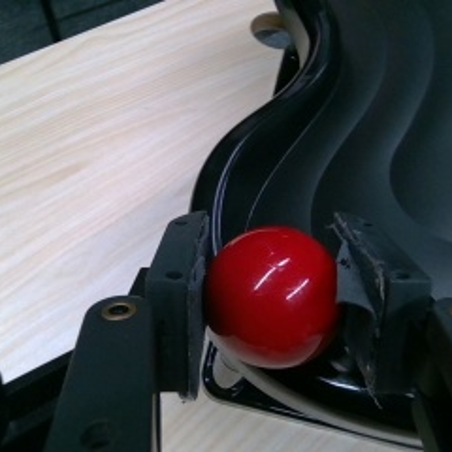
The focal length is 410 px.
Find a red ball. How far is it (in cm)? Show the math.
Position in the image: (272, 294)
Edges: (273, 226), (273, 368)
Apparent size = 368 - 226 = 142 px
Physical size ≈ 3.2 cm
Depth = focal length · physical size / apparent size = 410 · 3.2 / 142 = 9.2 cm
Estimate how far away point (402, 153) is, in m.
0.18
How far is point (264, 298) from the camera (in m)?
0.09
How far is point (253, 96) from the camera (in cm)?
31.3
